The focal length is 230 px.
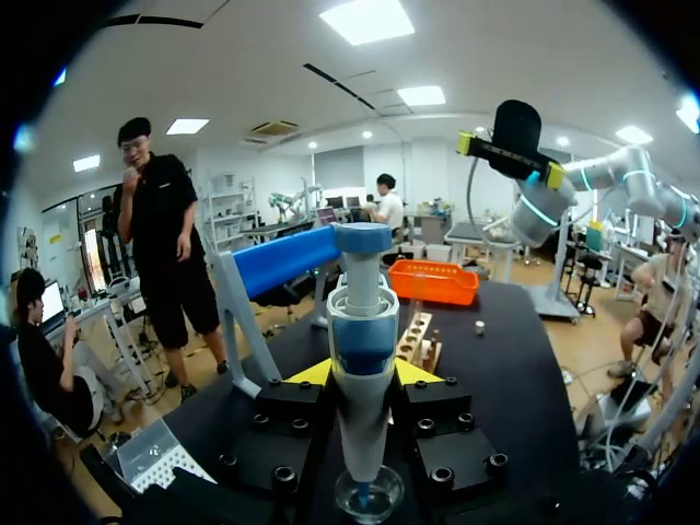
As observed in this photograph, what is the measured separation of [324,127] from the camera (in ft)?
12.96

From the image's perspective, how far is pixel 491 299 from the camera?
27.54 inches

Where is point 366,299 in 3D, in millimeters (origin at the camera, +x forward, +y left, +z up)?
(88, -3, -10)

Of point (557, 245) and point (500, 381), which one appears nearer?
point (500, 381)

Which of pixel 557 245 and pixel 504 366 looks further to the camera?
pixel 557 245

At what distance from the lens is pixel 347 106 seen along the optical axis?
302.3 cm

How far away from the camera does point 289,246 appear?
1.230ft

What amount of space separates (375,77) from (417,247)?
2.70 meters

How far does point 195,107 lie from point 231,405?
3.56 meters

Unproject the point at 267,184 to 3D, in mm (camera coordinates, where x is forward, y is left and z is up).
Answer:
(5143, 2299, 2192)

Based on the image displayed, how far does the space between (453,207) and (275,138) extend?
419.9 centimetres

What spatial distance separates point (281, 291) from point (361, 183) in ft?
16.73

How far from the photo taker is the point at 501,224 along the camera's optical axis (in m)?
2.08

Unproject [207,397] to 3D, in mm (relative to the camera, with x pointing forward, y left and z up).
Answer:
(333, 299, -244)

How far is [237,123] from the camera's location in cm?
291.8

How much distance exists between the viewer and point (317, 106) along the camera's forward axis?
9.563 ft

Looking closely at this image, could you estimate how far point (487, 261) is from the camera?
3.38m

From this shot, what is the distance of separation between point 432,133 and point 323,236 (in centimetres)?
510.8

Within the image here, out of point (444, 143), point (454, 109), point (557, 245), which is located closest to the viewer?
point (454, 109)

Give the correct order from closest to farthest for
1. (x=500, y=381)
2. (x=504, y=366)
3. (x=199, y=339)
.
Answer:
(x=500, y=381) < (x=504, y=366) < (x=199, y=339)

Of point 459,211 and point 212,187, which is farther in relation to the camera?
point 459,211

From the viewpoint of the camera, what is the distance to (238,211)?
4524 mm

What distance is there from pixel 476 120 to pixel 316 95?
2.73 meters
